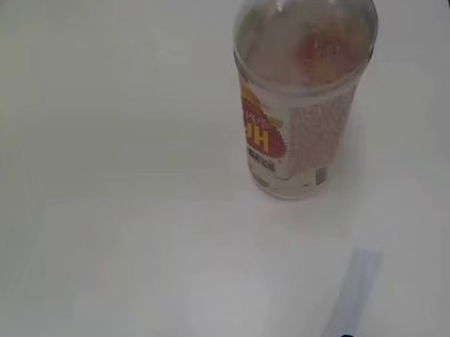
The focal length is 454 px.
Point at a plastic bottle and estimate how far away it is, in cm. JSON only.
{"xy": [301, 62], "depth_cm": 20.2}
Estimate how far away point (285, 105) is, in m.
0.226
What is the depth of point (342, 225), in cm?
33.2
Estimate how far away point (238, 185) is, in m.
0.359
